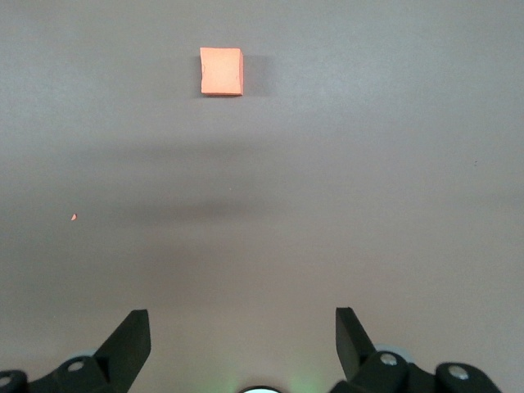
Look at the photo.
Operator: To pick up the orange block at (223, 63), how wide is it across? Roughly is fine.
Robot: 0.06 meters
